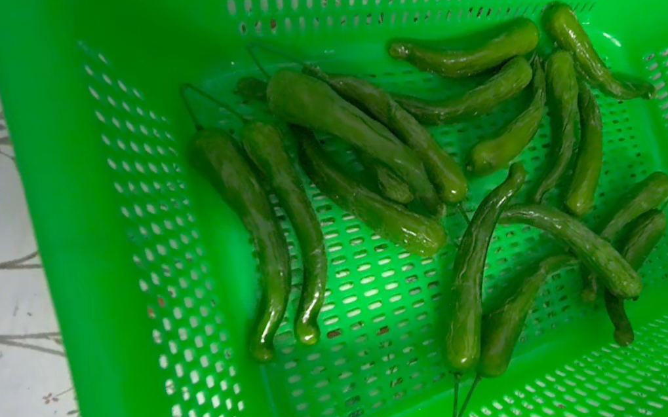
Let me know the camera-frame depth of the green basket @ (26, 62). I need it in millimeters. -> 144 millimeters
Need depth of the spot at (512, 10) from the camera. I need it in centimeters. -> 27.2 centimeters
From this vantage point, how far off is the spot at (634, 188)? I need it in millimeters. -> 255 millimeters
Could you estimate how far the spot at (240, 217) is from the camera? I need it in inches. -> 8.6 inches
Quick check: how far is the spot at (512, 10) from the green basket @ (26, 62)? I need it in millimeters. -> 245 millimeters
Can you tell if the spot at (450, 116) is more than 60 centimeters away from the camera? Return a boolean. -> false
